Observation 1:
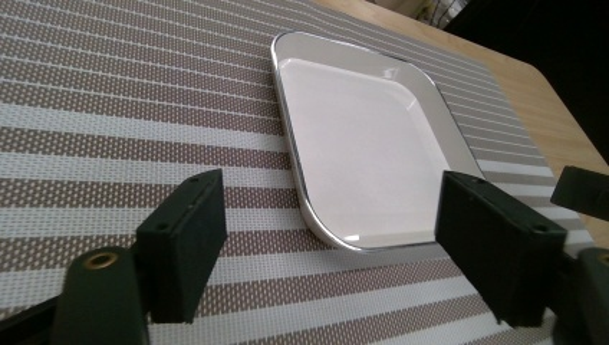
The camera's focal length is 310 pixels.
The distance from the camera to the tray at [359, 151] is 20.5 centimetres.
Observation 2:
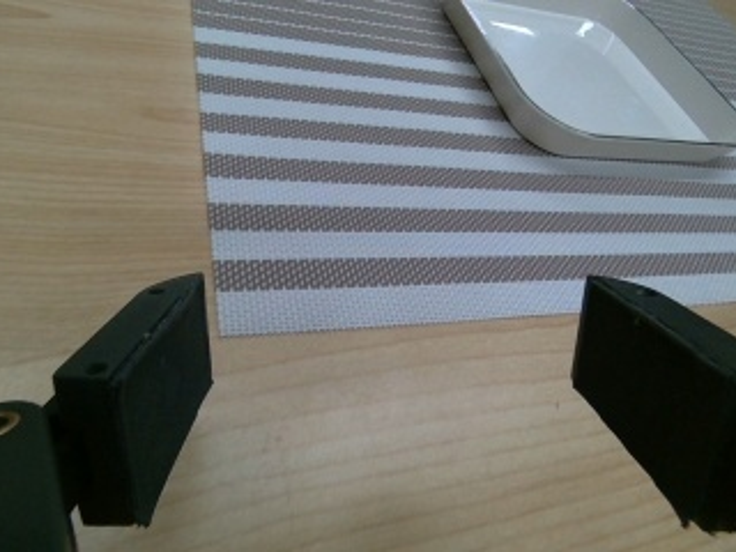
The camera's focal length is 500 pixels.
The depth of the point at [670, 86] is 31.2 centimetres.
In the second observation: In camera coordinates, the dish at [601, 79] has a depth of 29.9 centimetres.
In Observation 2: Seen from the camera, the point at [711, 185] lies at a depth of 27.0 centimetres.
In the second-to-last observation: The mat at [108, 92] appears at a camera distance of 14.6 centimetres.
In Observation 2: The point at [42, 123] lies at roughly 15.9 centimetres from the camera.
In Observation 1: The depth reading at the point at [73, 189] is 12.1 centimetres.
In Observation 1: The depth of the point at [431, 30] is 35.9 centimetres.
